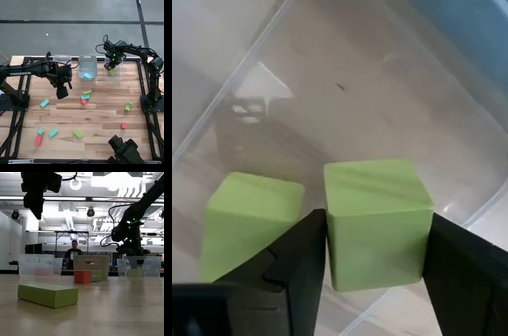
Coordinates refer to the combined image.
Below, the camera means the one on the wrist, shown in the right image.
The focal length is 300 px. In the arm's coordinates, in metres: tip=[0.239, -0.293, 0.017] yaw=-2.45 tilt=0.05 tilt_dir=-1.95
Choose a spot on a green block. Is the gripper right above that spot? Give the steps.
Green block: pixel (377, 229)
Going straight down, the gripper lands at: (374, 220)
Offset right in the picture ≈ -0.003 m
Offset up in the picture ≈ 0.009 m (measured parallel to the ground, though from here the point appears below the landing spot)
Picture right, in the arm's axes = (cos(yaw), sin(yaw)) = (cos(-2.45), sin(-2.45)) = (-0.770, -0.638)
Picture up, in the arm's axes = (-sin(yaw), cos(yaw)) = (0.638, -0.770)
Move = offset right · picture right + offset up · picture up = -0.003 · (-0.770, -0.638) + 0.009 · (0.638, -0.770) = (0.008, -0.005) m
New position = tip + move = (0.239, -0.293) + (0.008, -0.005) = (0.247, -0.298) m
Distance to move = √(0.008² + (-0.005)²) = 0.009 m
Lined up (within 0.02 m)? 0.009 < 0.02, so yes
